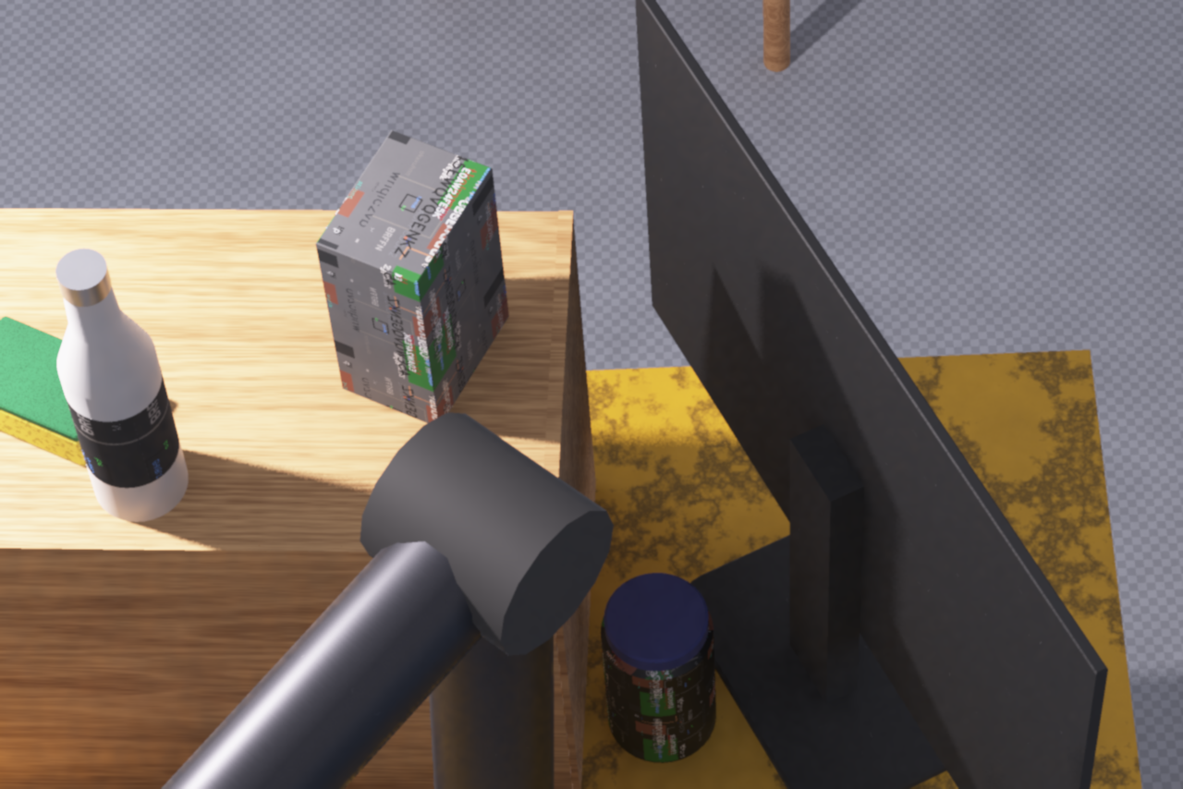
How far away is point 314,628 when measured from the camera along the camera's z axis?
6.460 ft

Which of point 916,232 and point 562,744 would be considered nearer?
point 562,744

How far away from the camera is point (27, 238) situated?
2.364 m

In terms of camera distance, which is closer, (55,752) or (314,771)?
(314,771)

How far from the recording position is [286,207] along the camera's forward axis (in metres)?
3.655

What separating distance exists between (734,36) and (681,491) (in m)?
1.216

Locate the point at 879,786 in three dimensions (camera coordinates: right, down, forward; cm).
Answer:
(20.1, 27.4, 247.3)

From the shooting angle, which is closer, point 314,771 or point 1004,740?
point 314,771

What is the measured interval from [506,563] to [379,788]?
58.0cm

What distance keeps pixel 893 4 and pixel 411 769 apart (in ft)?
5.061

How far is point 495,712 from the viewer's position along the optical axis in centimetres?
208.2

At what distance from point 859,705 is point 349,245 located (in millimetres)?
582

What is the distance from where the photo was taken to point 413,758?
2.442 meters

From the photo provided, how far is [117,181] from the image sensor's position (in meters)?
3.684

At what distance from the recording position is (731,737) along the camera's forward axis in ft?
8.238

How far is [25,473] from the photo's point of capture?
2.260 metres

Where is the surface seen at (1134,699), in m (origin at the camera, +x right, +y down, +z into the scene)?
(0.504, 0.284, 3.289)
